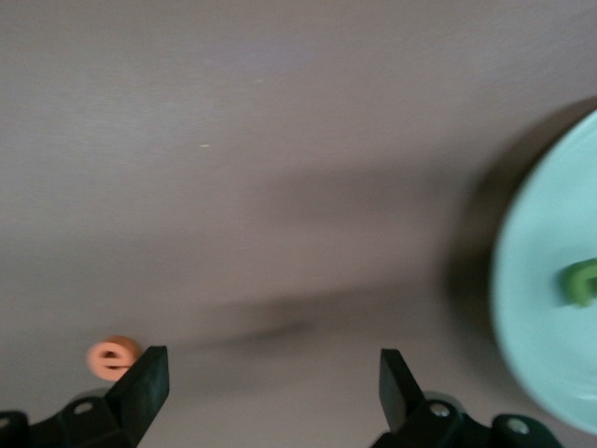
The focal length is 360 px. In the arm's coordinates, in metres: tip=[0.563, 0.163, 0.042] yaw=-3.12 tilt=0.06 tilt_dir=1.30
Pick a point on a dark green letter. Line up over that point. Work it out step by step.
Dark green letter: pixel (580, 283)
Where the gripper would land: (282, 314)
Gap right in the picture: about 0.164 m
Gap up in the picture: about 0.021 m
Picture right, in the arm's axes = (cos(yaw), sin(yaw)) = (cos(-3.12), sin(-3.12)) = (-1.000, -0.022)
Picture up, in the arm's axes = (-sin(yaw), cos(yaw)) = (0.022, -1.000)
Move = gap right * picture right + gap up * picture up = 0.164 * (-1.000, -0.022) + 0.021 * (0.022, -1.000) = (-0.164, -0.025) m
Target = tip + move = (0.563, 0.163) + (-0.164, -0.025) = (0.399, 0.138) m
Distance to move = sqrt((-0.164)^2 + (-0.025)^2) = 0.166 m
Already lined up (within 0.02 m)? 0.166 >= 0.02, so no
